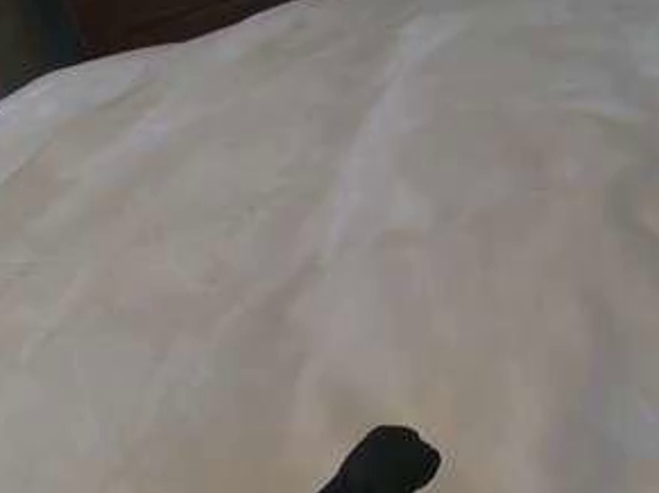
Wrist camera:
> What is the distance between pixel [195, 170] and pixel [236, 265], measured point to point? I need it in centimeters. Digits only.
20.9
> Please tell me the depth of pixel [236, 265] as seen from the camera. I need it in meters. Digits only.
0.512
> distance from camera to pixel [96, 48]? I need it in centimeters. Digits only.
294.6
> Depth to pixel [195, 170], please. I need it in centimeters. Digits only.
70.3
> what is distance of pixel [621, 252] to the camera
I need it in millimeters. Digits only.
391
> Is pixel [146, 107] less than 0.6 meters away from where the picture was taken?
No
